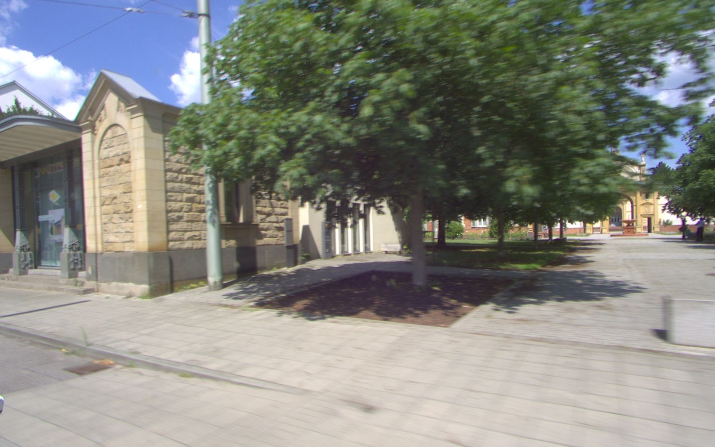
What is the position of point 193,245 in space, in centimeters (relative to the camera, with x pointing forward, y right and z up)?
(1057, -428, -55)

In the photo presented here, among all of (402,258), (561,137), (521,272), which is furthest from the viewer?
(402,258)

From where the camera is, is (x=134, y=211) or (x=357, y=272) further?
(x=357, y=272)

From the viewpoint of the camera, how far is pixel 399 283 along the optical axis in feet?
33.3

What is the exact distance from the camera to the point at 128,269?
996 cm

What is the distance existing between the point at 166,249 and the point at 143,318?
266cm

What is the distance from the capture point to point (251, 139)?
552cm

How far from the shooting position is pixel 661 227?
64729 mm

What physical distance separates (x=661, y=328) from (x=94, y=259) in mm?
12289

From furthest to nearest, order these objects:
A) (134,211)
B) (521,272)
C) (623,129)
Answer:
(521,272) > (134,211) > (623,129)

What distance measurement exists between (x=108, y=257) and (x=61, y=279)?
8.84 ft

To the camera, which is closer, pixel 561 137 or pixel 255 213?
pixel 561 137

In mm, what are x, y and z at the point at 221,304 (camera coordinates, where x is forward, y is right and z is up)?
(8326, -2818, -1623)

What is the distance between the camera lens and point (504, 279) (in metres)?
10.5

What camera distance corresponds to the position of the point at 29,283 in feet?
41.2

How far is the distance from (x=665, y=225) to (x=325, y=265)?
72.0 m

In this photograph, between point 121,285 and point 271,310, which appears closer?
point 271,310

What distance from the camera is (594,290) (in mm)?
8404

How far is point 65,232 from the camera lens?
41.8 ft

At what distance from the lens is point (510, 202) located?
624cm

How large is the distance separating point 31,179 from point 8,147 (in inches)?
126

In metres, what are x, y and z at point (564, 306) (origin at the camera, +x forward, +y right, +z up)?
(6.82, 3.54, -1.37)

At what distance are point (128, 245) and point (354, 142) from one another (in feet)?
23.7
